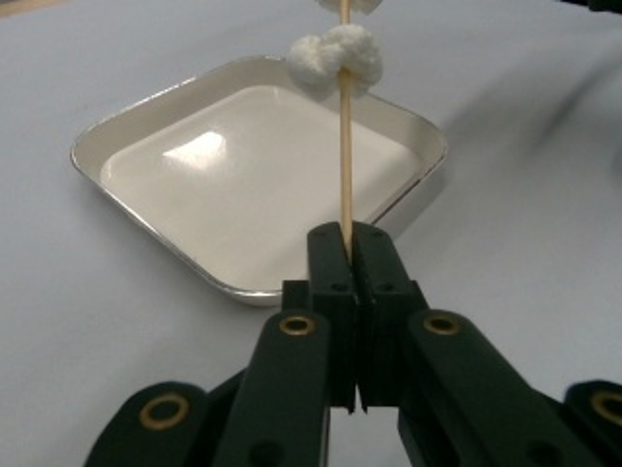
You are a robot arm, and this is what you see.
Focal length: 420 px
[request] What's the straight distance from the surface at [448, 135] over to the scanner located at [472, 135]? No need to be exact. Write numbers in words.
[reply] scanner not found
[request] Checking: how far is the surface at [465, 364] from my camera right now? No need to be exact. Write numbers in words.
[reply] six centimetres
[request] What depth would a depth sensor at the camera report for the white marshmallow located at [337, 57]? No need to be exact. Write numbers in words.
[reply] fourteen centimetres
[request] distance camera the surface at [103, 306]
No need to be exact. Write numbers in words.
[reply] seventeen centimetres
